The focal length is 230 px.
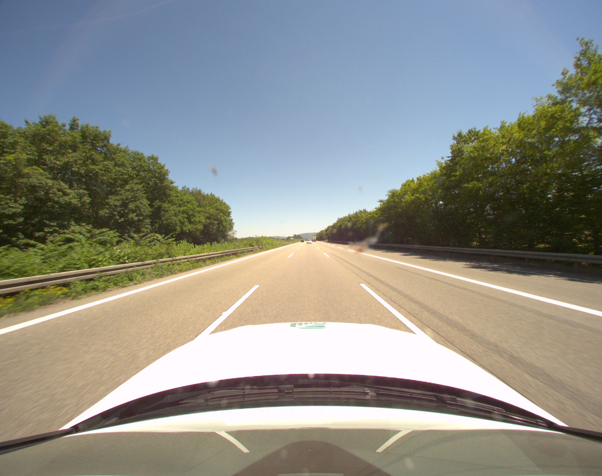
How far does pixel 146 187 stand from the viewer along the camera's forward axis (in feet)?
142

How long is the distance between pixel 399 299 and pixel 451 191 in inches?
802

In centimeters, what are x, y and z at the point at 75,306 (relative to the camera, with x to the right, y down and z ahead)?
(-548, 165, 538)

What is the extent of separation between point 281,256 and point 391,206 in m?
19.1

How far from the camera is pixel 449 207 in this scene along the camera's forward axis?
2239cm

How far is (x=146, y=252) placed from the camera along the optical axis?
9.85 metres

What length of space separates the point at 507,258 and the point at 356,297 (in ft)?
49.4

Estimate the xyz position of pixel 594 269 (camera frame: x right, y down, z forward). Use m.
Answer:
(12.57, 1.43, 9.78)

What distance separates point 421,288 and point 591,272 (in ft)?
28.5

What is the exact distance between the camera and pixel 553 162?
501 inches

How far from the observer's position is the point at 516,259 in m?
14.0

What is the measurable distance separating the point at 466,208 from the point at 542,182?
6.83 m

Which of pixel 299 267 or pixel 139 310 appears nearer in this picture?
pixel 139 310

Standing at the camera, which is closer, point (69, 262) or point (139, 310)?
point (139, 310)

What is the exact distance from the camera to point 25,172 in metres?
25.1

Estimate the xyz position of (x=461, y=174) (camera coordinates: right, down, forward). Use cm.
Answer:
(1231, -485, 1777)

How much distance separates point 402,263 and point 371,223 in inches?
1287

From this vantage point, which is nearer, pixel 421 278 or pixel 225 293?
pixel 225 293

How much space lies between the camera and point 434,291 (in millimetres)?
6220

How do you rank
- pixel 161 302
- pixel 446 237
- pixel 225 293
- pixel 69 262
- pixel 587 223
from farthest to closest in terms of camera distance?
pixel 446 237, pixel 587 223, pixel 69 262, pixel 225 293, pixel 161 302

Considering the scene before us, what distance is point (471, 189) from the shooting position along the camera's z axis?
15.6 meters

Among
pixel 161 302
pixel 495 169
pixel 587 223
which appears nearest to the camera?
pixel 161 302

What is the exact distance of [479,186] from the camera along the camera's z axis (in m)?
14.8
